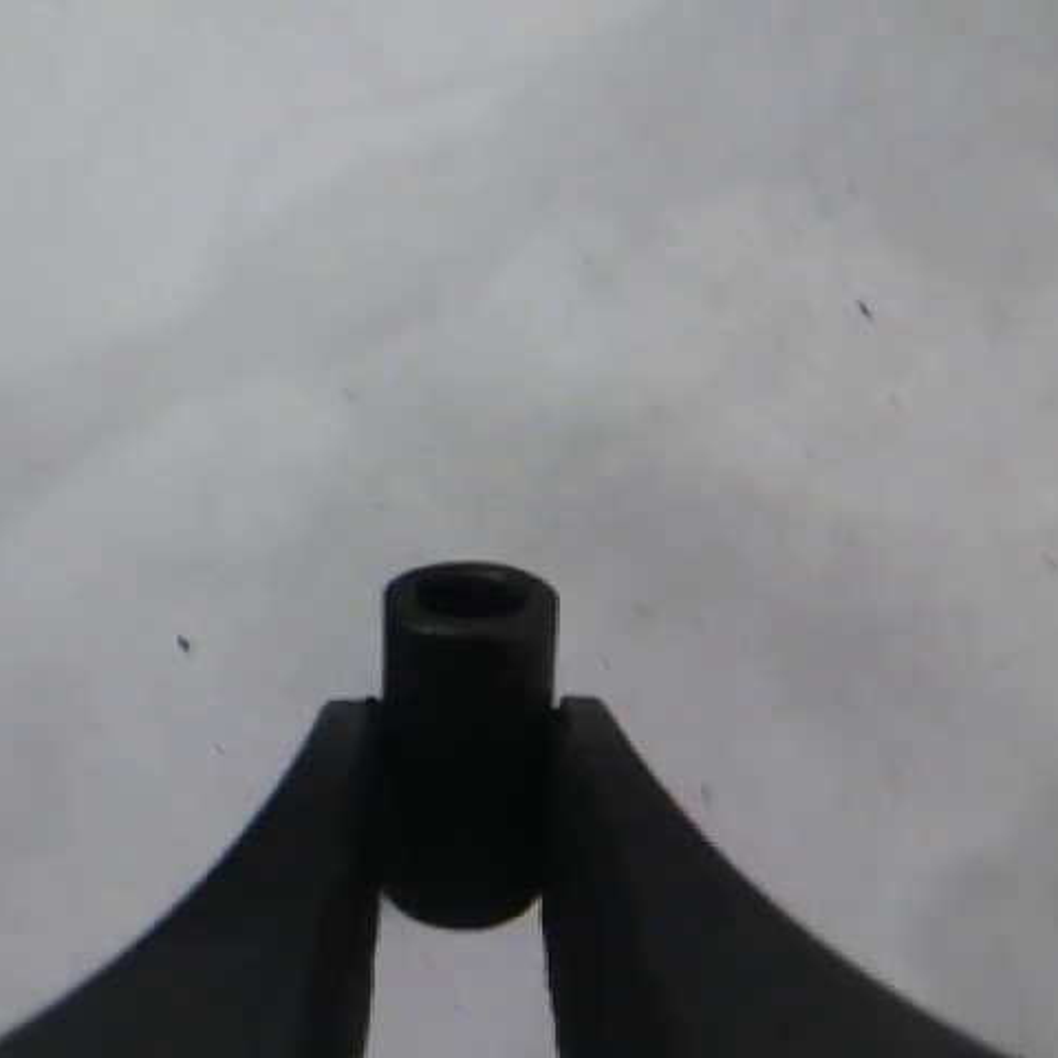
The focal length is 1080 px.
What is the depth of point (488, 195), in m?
0.299
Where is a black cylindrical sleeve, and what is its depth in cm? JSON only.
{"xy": [468, 664], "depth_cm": 10.1}
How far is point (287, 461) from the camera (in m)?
0.282
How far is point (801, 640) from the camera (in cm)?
22.2
